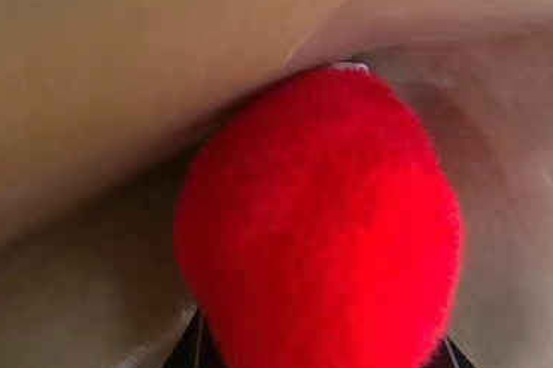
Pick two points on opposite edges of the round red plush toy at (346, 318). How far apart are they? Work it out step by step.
True size ≈ 2.9 cm
Endpoints: (221, 355), (456, 287)
Apparent size = √((456 − 221)² + (355 − 287)²) = 245 px
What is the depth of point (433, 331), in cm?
6.7
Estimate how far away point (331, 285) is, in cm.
6.2
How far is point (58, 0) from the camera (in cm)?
6.2
